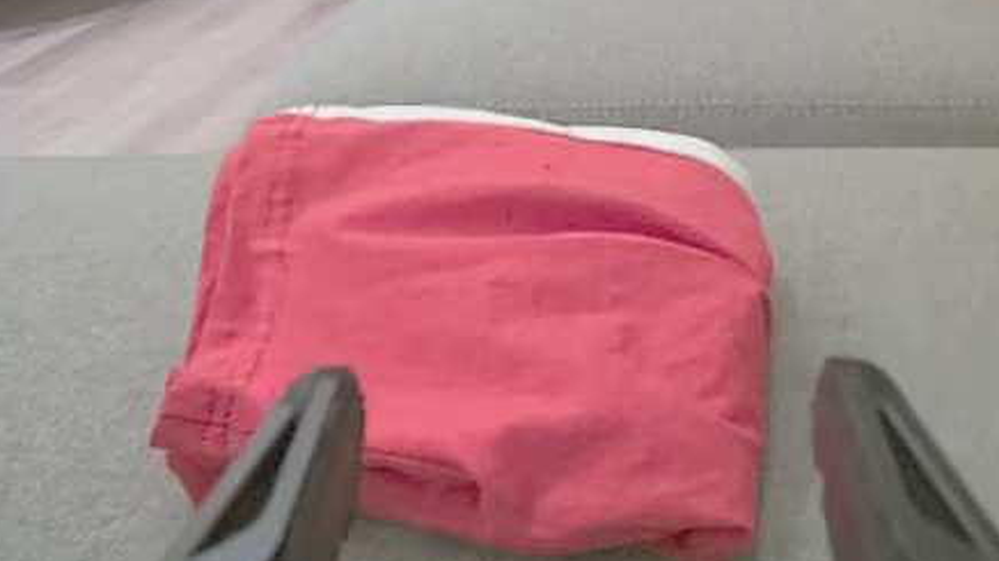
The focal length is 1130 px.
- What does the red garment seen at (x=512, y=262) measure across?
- 153 millimeters
